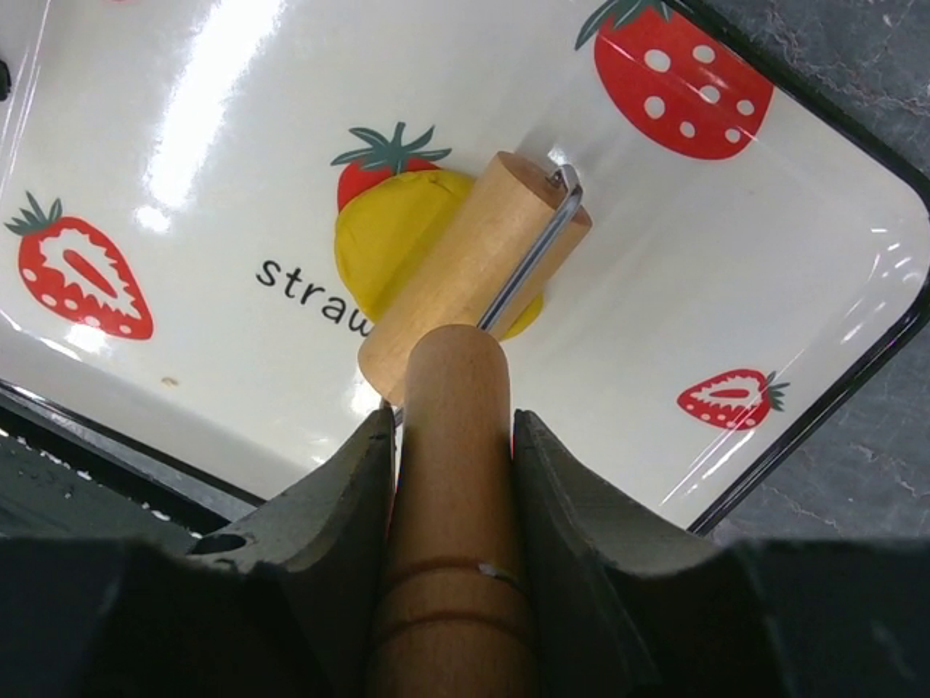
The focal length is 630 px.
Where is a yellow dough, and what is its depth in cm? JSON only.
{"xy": [394, 218], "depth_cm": 23.7}
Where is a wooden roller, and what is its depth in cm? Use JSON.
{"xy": [449, 291], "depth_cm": 19.8}
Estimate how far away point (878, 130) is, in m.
0.23
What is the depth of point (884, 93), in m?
0.22
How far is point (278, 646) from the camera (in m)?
0.05
